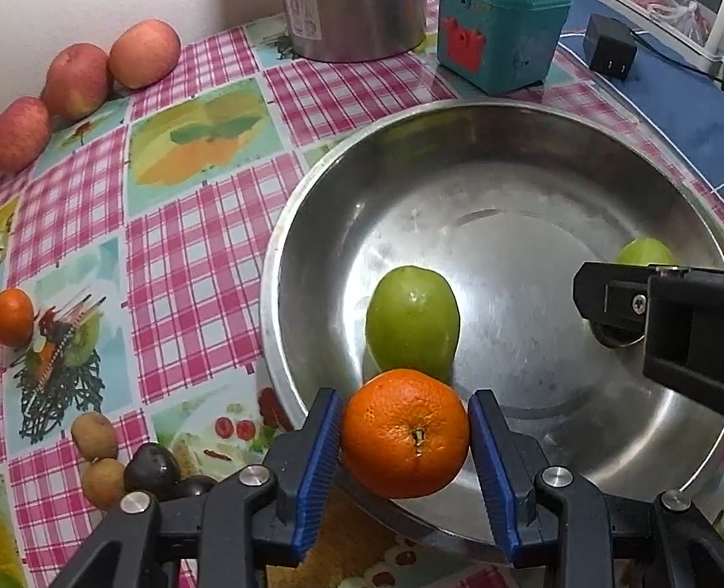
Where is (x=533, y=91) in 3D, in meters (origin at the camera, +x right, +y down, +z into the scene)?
(0.130, -0.159, 0.270)

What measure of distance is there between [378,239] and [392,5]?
0.690 ft

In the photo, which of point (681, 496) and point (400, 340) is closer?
point (681, 496)

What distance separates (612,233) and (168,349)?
250 millimetres

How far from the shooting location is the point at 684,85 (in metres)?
0.280

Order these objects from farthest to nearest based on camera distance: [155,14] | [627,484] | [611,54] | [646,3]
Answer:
[646,3]
[155,14]
[611,54]
[627,484]

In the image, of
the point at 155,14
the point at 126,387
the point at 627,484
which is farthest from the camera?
the point at 155,14

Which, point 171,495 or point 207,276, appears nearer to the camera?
point 171,495

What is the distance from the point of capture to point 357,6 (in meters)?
0.260

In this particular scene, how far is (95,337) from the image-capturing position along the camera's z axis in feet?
0.651

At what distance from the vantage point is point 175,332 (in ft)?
0.644

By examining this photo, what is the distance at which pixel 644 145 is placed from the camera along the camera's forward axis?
23.5 cm

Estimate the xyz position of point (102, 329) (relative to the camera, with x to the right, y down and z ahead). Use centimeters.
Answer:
(-15.0, 2.0, 20.1)

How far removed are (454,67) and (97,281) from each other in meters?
0.296

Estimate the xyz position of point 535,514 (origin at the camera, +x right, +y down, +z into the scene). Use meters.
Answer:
(0.033, 0.044, 0.067)

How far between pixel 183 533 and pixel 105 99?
432 mm

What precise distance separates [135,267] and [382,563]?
205 mm

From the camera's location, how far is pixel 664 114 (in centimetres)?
25.5

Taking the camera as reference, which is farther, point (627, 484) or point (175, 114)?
point (175, 114)

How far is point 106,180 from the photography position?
25.7 centimetres

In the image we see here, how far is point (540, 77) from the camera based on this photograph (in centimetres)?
26.7

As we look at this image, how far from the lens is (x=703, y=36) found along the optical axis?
0.335 meters

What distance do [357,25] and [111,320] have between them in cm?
27.5
